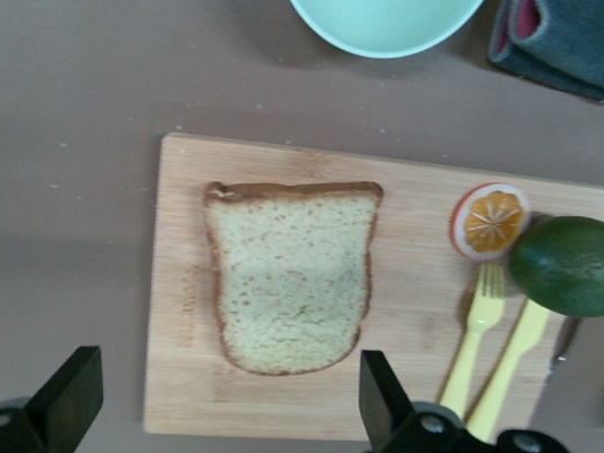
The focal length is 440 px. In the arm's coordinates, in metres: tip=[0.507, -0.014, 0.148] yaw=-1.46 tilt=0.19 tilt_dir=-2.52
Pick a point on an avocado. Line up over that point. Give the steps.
Avocado: pixel (573, 264)
Where the gripper would land: (225, 239)
Gap right in the image ~ 0.214 m
Gap up in the image ~ -0.013 m
Image right, in the arm's axes = (cos(yaw), sin(yaw)) = (cos(-1.46), sin(-1.46)) = (0.111, -0.994)
Image up, in the arm's axes = (-sin(yaw), cos(yaw)) = (0.994, 0.111)
Move = gap right * image right + gap up * image up = 0.214 * (0.111, -0.994) + (-0.013) * (0.994, 0.111) = (0.011, -0.214) m
Goal = tip + move = (0.507, -0.014) + (0.011, -0.214) = (0.518, -0.228) m
Length of the move = sqrt(0.011**2 + (-0.214)**2) = 0.214 m
Lined up already (within 0.02 m)? 0.214 >= 0.02, so no
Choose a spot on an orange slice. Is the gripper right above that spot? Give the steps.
Orange slice: pixel (492, 221)
Where the gripper would land: (225, 239)
Gap right in the image ~ 0.189 m
Gap up in the image ~ 0.000 m
Image right, in the arm's axes = (cos(yaw), sin(yaw)) = (cos(-1.46), sin(-1.46)) = (0.111, -0.994)
Image up, in the arm's axes = (-sin(yaw), cos(yaw)) = (0.994, 0.111)
Move = gap right * image right + gap up * image up = 0.189 * (0.111, -0.994) + 0.000 * (0.994, 0.111) = (0.021, -0.188) m
Goal = tip + move = (0.507, -0.014) + (0.021, -0.188) = (0.528, -0.202) m
Length of the move = sqrt(0.021**2 + (-0.188)**2) = 0.189 m
Lined up (within 0.02 m)? 0.189 >= 0.02, so no
